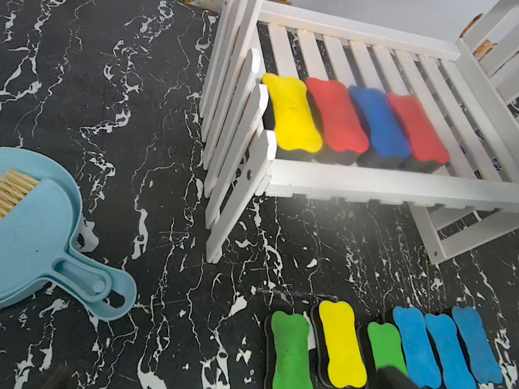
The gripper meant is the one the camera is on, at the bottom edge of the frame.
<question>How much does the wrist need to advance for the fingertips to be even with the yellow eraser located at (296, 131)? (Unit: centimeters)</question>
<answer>15.9 centimeters.</answer>
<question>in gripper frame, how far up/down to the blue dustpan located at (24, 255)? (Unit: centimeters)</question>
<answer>Down by 6.8 centimeters.</answer>
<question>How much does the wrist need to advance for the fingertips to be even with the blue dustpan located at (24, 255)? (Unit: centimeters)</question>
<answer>15.8 centimeters.</answer>
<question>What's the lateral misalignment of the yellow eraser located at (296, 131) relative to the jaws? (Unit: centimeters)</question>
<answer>Right by 5.1 centimeters.</answer>
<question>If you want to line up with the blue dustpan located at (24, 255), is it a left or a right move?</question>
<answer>Left.</answer>
